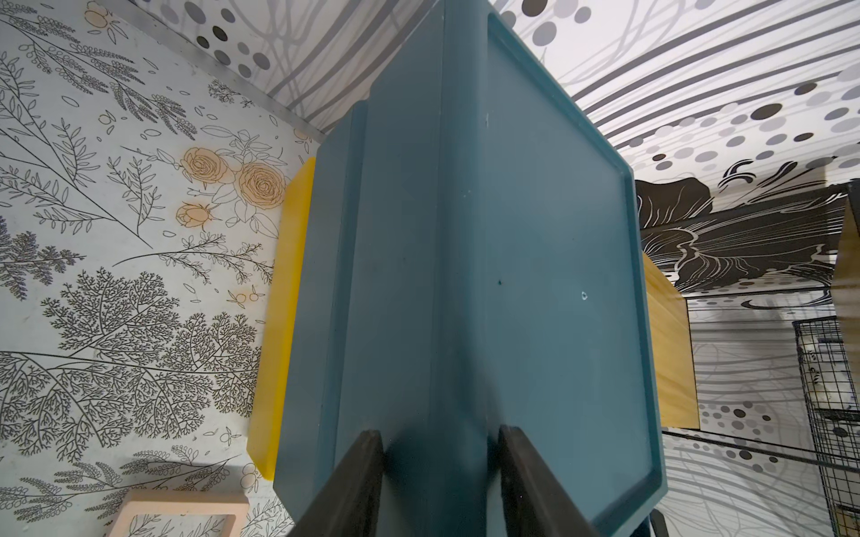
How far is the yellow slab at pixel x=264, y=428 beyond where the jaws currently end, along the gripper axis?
7.3 centimetres.
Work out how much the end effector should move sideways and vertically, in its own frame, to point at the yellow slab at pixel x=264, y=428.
Left by 11.5 centimetres and down by 9.2 centimetres.
